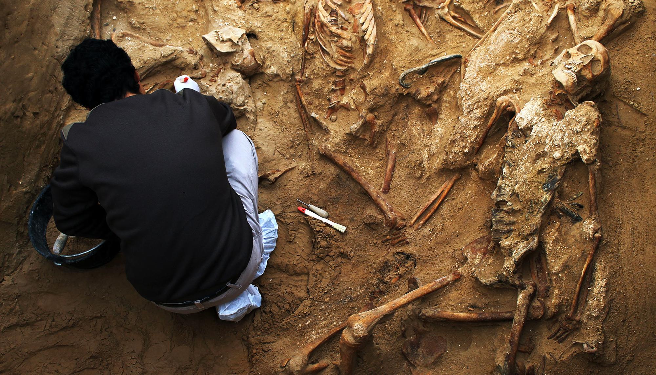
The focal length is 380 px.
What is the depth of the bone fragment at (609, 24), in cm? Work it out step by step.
Opposite edges: (617, 1), (597, 41)
True span ≈ 28.8 cm
Span in the image = √((617 - 597)² + (41 - 1)²) = 45 px
Distance = focal length × true span / span in the image = 380 × 28.8 / 45 = 243.2 cm
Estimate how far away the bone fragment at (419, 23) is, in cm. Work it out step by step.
Opposite edges: (406, 2), (428, 41)
True span ≈ 38.9 cm
Span in the image = √((428 - 406)² + (41 - 2)²) = 45 px
Distance = focal length × true span / span in the image = 380 × 38.9 / 45 = 328.5 cm
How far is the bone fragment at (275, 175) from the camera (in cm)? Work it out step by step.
Opposite edges: (260, 180), (297, 166)
True span ≈ 36.0 cm
Span in the image = √((297 - 260)² + (180 - 166)²) = 40 px
Distance = focal length × true span / span in the image = 380 × 36.0 / 40 = 342.0 cm
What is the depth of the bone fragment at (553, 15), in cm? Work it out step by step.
Opposite edges: (559, 2), (547, 26)
True span ≈ 18.4 cm
Span in the image = √((559 - 547)² + (26 - 2)²) = 27 px
Distance = focal length × true span / span in the image = 380 × 18.4 / 27 = 259.0 cm
